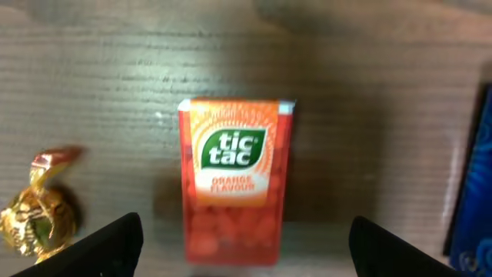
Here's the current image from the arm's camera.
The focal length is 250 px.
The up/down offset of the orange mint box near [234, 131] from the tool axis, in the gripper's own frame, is 40 millimetres up.
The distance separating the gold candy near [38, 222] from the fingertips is 76 millimetres.
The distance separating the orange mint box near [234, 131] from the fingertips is 41 millimetres.
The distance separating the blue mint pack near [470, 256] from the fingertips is 88 millimetres.
